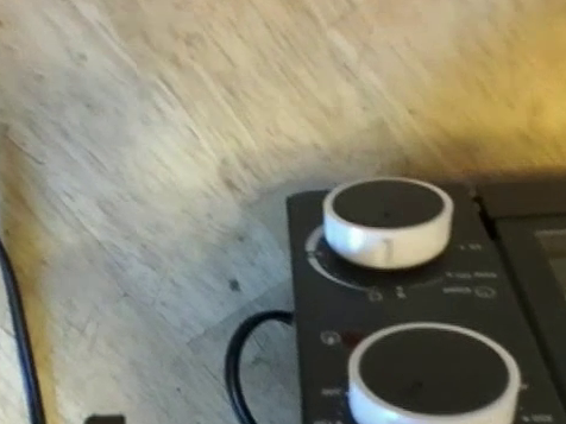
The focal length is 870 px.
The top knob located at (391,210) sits 0.29 m from the camera.
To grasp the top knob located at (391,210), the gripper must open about 0.04 m.
